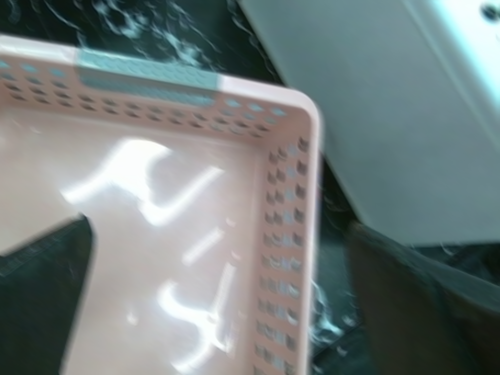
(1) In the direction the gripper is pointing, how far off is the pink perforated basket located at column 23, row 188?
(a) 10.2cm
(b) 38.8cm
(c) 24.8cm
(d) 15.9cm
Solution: (a) 10.2cm
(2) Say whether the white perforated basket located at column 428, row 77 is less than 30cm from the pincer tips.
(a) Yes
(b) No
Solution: (a) Yes
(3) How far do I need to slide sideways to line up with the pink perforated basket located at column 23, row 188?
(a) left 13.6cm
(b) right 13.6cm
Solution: (a) left 13.6cm
